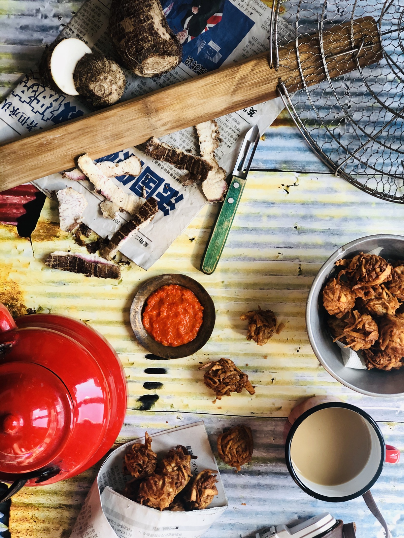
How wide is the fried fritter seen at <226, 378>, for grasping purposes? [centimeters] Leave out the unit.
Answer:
4.5
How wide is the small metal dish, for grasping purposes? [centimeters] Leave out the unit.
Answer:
9.4
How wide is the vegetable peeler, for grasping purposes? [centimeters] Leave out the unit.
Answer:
1.6
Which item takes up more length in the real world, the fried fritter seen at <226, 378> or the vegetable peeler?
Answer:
vegetable peeler
